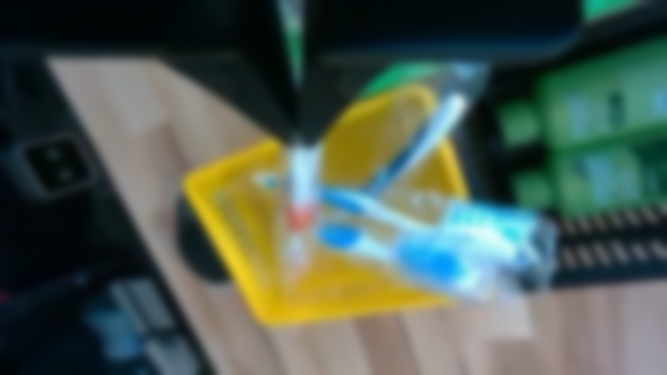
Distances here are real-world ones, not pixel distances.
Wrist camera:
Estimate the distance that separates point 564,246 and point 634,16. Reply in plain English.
A string stretched from point 564,246 to point 634,16 would measure 11.1 centimeters.
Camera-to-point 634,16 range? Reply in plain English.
Looking through the camera, point 634,16 is about 15.0 centimeters away.
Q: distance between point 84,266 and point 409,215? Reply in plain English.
distance from point 84,266 to point 409,215 is roughly 75.0 centimeters
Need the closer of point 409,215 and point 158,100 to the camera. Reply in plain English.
Measured from the camera, the closer of point 409,215 and point 158,100 is point 409,215.
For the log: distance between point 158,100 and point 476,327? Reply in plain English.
The vector from point 158,100 to point 476,327 has a length of 29.5 centimeters.
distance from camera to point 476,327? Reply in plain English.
The camera's distance to point 476,327 comes out to 24.9 centimeters.
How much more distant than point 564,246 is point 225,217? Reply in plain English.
Compared with point 564,246, point 225,217 is farther from the lens by 4.7 centimeters.
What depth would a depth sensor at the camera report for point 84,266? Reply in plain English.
Measured from the camera, point 84,266 is 66.8 centimeters away.
